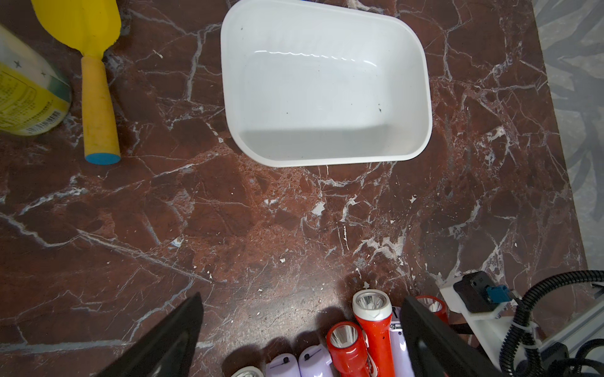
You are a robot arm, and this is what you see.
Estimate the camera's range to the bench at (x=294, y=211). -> About 27.7 centimeters.
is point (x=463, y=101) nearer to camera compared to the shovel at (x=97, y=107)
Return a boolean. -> False
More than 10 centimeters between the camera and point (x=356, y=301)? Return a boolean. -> True
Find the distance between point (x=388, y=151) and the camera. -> About 30.6 centimeters.
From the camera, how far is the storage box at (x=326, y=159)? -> About 22.1 centimeters.
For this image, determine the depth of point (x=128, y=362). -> About 6.0 centimeters.
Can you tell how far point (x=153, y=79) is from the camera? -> About 24.0 centimeters.
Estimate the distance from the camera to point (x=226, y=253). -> About 25.1 centimeters.
